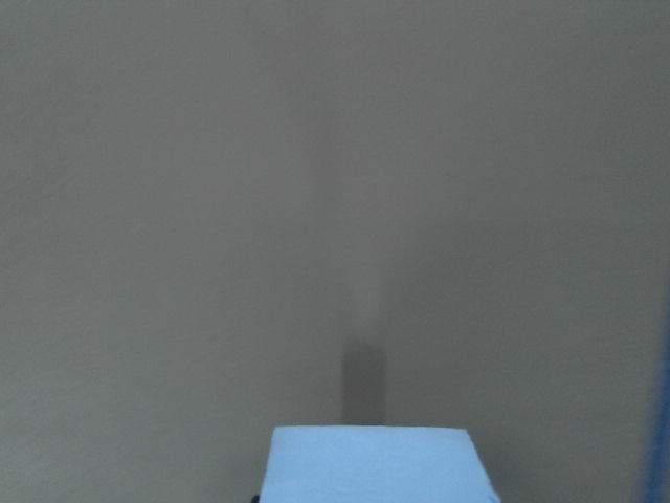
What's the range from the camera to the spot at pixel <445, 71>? roughly 0.169 m
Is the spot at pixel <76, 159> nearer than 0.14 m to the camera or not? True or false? false
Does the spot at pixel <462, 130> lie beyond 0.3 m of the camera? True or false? false
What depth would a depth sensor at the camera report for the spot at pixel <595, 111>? roughly 0.172 m
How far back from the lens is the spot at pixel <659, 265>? roughly 0.181 m
